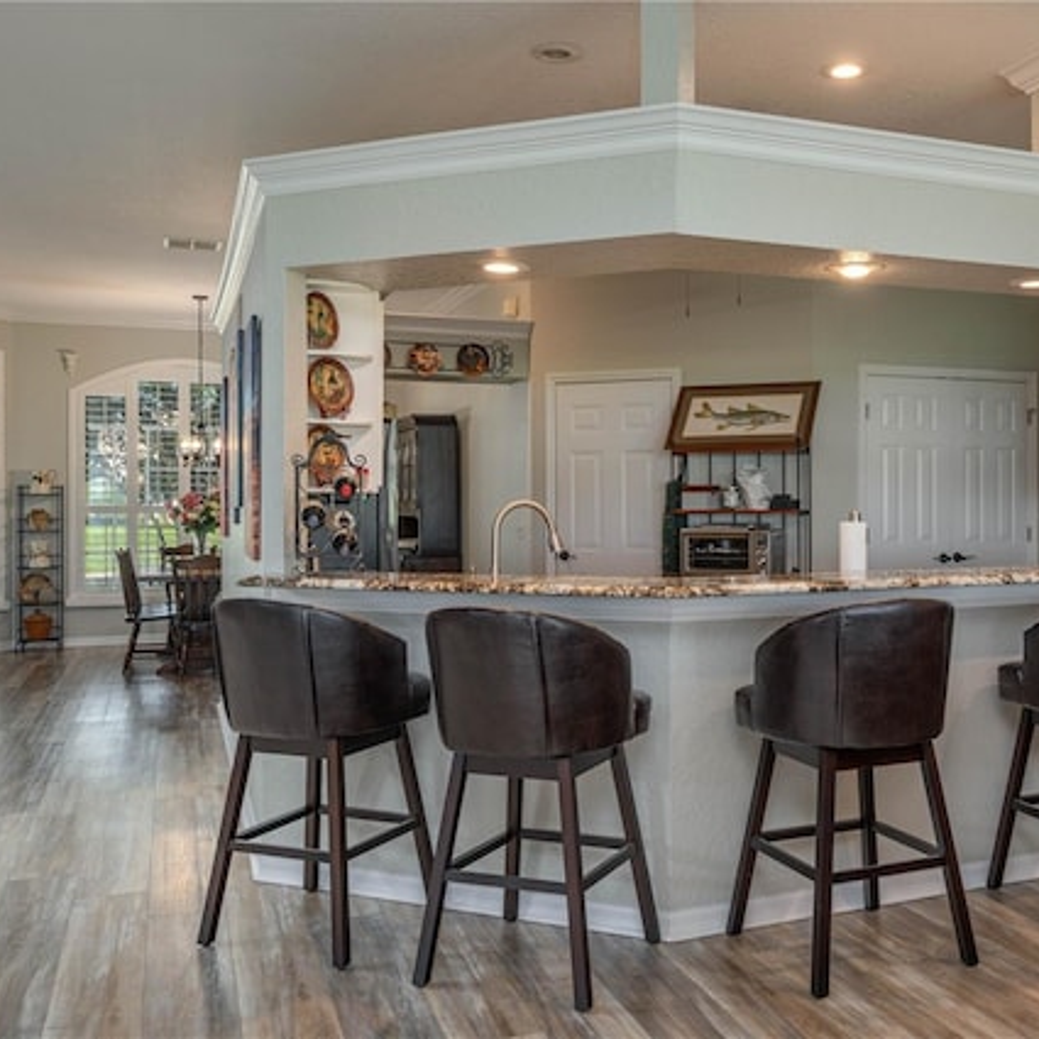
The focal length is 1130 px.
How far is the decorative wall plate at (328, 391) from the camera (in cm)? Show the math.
Endpoints: (331, 356), (331, 419)
Actual span: about 23.1 cm
Span in the image = 419 - 356 = 63 px
Depth = focal length * actual span / span in the image = 1130 * 23.1 / 63 = 414.3 cm
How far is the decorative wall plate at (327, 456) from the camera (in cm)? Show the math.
Endpoints: (327, 433), (327, 486)
Actual span: about 19.2 cm
Span in the image = 486 - 433 = 53 px
Depth = focal length * actual span / span in the image = 1130 * 19.2 / 53 = 409.4 cm
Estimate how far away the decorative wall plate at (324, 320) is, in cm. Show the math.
Endpoints: (320, 291), (323, 349)
Actual span: about 21.1 cm
Span in the image = sqrt((323 - 320)^2 + (349 - 291)^2) = 58 px
Depth = focal length * actual span / span in the image = 1130 * 21.1 / 58 = 411.1 cm
